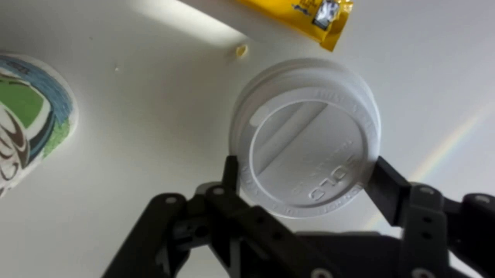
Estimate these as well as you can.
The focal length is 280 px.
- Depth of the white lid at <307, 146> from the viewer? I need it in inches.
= 6.3
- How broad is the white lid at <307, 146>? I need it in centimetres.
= 8.5
